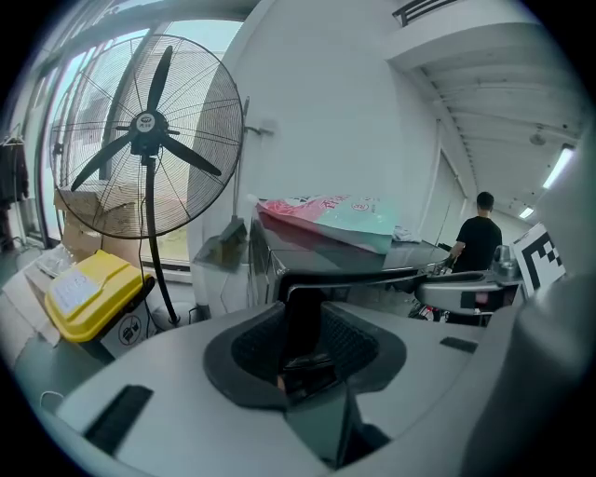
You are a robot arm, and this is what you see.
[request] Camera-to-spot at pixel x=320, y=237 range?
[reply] 196 millimeters
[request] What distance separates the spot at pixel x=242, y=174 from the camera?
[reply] 680 millimeters
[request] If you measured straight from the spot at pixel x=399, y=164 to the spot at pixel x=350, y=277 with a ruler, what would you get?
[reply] 1432 millimeters
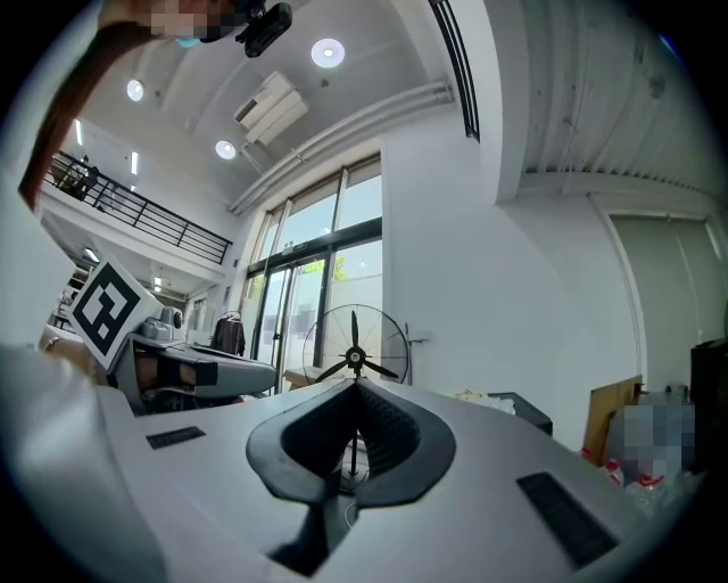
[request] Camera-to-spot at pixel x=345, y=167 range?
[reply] 2901 millimeters
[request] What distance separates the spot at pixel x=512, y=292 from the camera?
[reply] 1036 millimeters
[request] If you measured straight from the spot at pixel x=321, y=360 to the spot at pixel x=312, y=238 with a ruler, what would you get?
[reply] 1929 millimeters
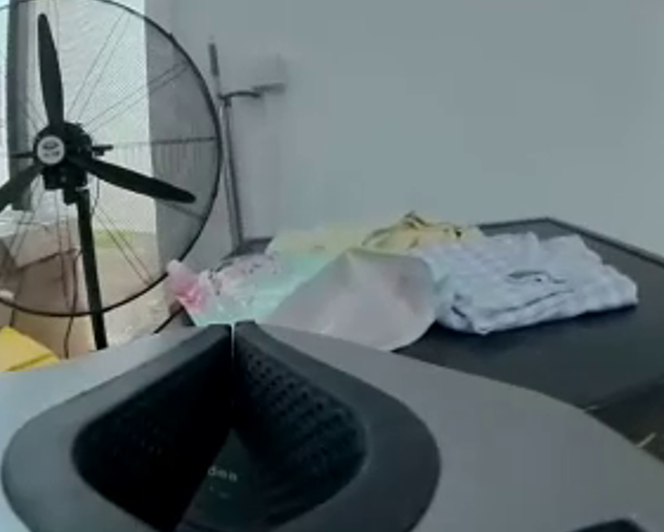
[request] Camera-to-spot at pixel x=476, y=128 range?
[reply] 857 millimeters
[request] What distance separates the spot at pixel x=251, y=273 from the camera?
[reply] 313 millimeters
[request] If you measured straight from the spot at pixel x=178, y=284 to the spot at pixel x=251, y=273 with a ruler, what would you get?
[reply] 145 millimeters
